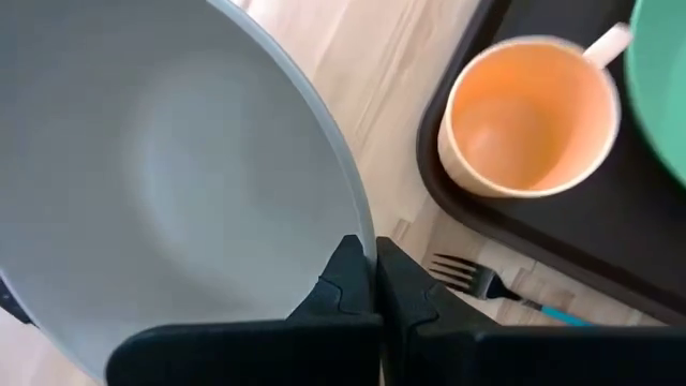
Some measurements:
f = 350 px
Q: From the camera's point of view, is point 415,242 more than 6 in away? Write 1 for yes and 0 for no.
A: 1
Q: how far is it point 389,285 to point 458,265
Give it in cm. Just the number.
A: 22.0
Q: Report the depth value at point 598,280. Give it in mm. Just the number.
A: 240
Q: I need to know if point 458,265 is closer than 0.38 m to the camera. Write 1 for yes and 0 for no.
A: 1
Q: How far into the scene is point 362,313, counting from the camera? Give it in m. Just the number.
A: 0.062
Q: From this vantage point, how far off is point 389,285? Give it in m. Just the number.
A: 0.075
